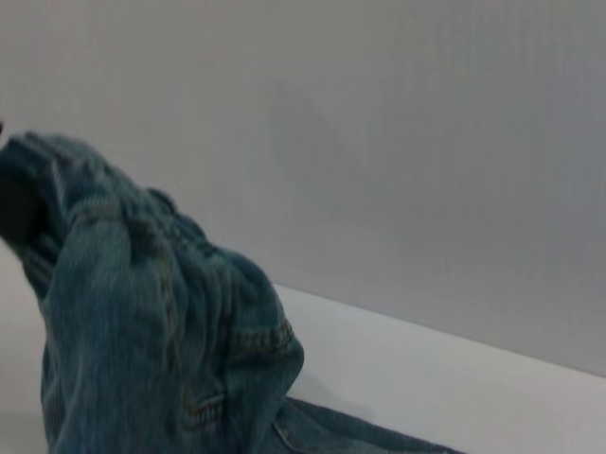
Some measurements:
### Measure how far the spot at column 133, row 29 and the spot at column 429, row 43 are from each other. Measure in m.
0.263 meters

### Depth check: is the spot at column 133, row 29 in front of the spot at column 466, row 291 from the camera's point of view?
No

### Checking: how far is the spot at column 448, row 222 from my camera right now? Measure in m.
0.357 meters

